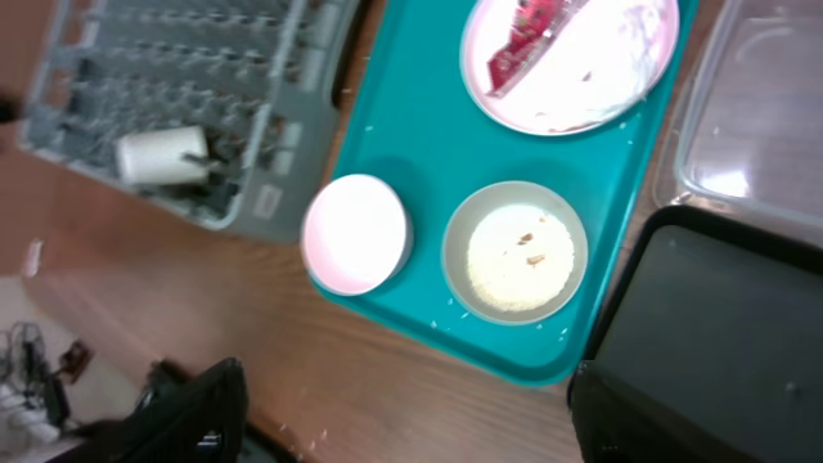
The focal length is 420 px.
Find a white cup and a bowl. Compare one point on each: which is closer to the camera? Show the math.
White cup: at (152, 165), depth ≈ 48.6 cm
Bowl: at (507, 193), depth ≈ 37.6 cm
Comparison: 37.6 < 48.6
Answer: bowl
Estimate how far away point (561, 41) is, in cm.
39.4
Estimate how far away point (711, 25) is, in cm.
34.8
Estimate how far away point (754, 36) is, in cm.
33.1
